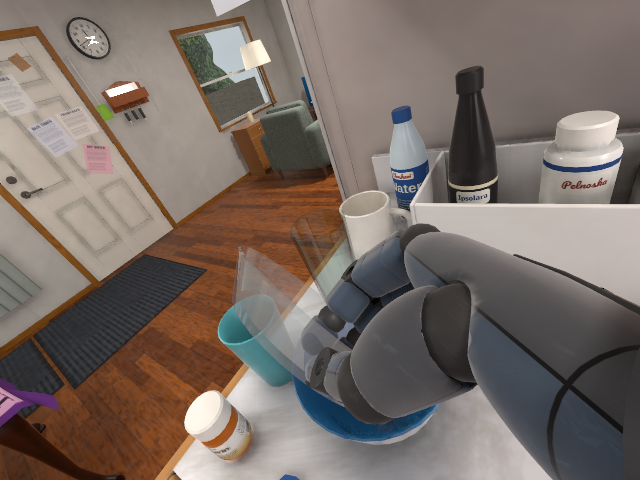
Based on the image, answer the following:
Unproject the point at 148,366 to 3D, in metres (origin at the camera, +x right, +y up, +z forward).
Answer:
(-1.054, -0.777, 1.761)

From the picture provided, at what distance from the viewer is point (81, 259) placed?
9.231 feet

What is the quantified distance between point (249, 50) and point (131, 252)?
2.917 metres

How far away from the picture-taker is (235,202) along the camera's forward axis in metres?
3.630

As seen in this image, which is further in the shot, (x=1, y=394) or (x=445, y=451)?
(x=1, y=394)

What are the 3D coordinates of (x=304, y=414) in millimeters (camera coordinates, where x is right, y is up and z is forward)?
(-17, -193, 316)

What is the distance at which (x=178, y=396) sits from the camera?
151.1 cm

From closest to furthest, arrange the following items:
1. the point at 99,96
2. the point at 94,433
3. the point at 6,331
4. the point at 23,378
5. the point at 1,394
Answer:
the point at 1,394 < the point at 94,433 < the point at 23,378 < the point at 6,331 < the point at 99,96

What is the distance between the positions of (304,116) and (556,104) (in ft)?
9.400

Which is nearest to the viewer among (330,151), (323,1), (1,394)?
(323,1)

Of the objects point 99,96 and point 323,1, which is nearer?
point 323,1

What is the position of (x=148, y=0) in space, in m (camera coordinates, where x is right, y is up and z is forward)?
(-1.852, 2.586, 3.095)

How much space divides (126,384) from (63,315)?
153.2 centimetres

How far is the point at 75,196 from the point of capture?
2.738m

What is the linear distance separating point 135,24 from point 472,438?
4.232m

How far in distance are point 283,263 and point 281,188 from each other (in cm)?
155.9

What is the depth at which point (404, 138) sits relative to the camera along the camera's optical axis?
17.87 inches

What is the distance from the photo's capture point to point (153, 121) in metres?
3.232

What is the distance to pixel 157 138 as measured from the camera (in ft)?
10.763

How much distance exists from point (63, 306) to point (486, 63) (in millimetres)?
3643

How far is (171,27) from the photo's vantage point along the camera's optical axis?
3305mm

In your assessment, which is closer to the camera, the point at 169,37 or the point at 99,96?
the point at 99,96

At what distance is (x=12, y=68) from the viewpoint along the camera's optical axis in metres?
2.348
